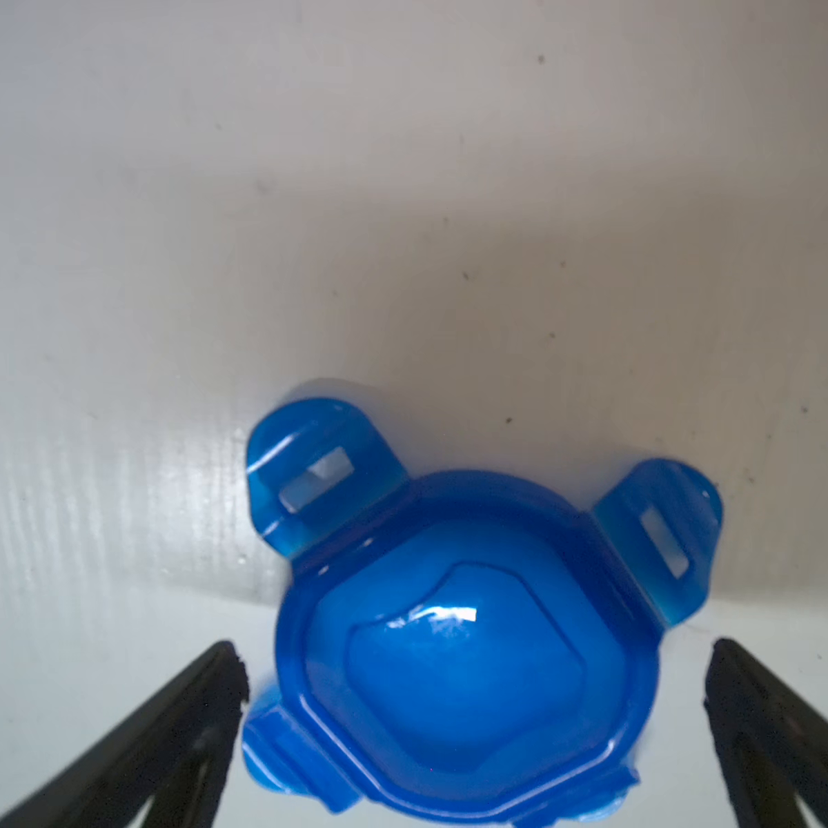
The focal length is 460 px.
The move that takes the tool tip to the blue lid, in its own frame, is 2 mm to the right, 13 mm up and 3 mm forward.
